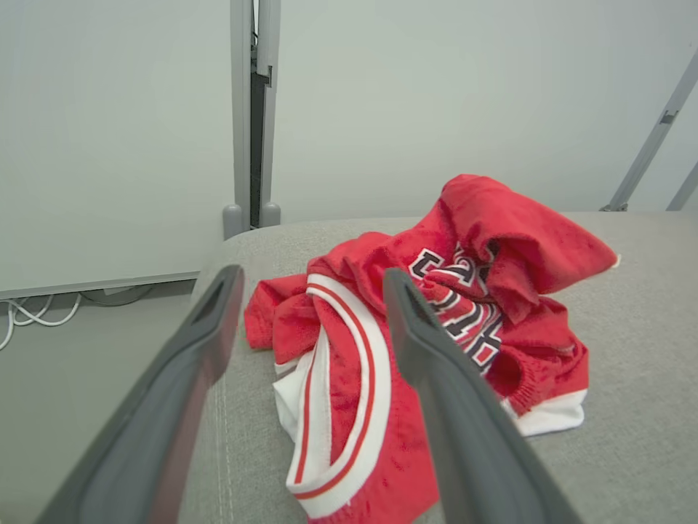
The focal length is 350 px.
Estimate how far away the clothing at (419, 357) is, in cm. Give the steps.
Real span ~ 23.1 cm
Edges: (285, 429), (615, 254)
Span in the image = sqrt((615 - 285)**2 + (429 - 254)**2) = 374 px
Distance = focal length * real span / span in the image = 350 * 23.1 / 374 = 21.6 cm
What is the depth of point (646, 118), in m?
0.876
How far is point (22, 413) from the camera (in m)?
0.562
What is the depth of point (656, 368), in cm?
27.9
